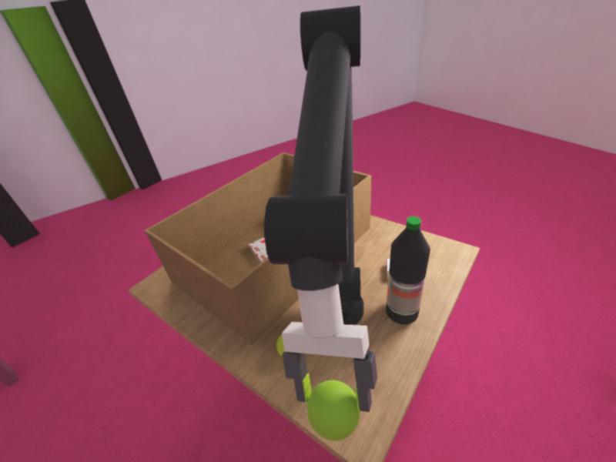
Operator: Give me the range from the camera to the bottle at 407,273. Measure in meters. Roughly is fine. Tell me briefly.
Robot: Close to 0.73 meters.
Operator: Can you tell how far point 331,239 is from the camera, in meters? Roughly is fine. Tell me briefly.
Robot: Close to 0.36 meters.
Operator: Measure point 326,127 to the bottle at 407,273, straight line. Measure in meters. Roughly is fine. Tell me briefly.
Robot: About 0.43 meters.
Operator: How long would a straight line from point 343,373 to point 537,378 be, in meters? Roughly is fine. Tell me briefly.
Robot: About 1.04 meters apart.
